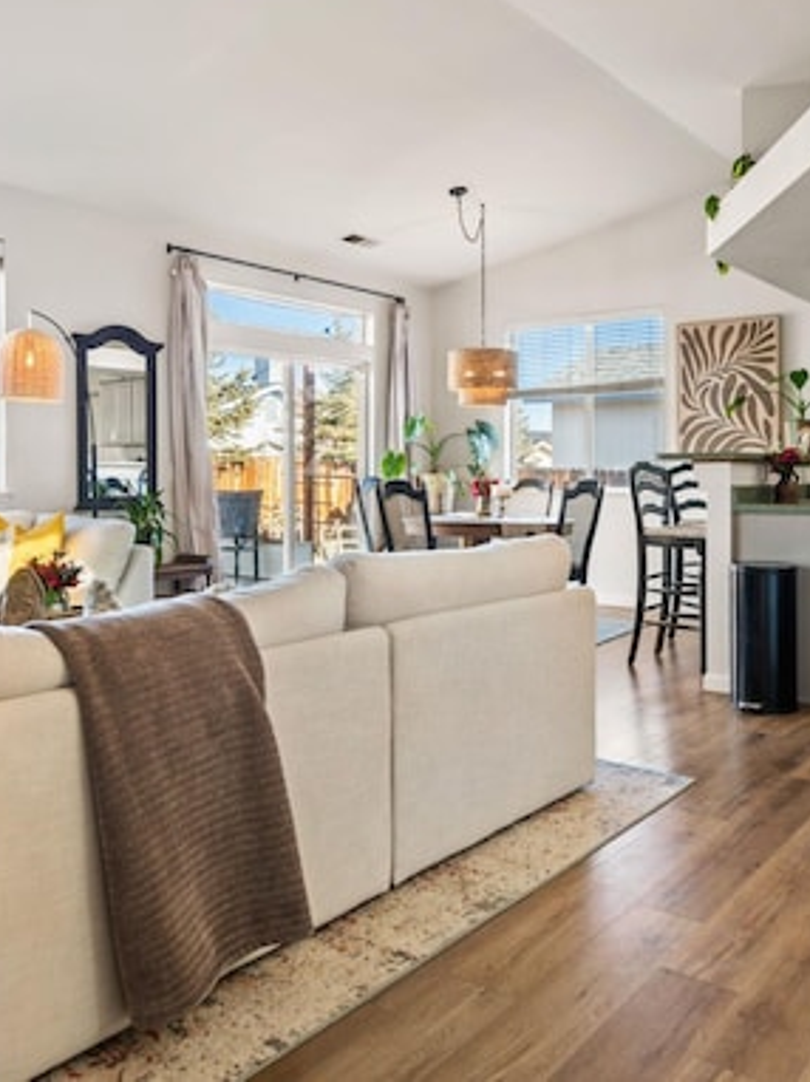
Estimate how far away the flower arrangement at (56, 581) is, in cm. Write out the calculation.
Endpoints: (60, 552), (61, 609)
Actual size ≈ 18.8 cm
Size in the image = sqrt((61 - 60)^2 + (609 - 552)^2) = 57 px
Focal length ≈ 940 px
Distance from the camera = focal length * actual size / size in the image = 940 * 18.8 / 57 = 310.0 cm
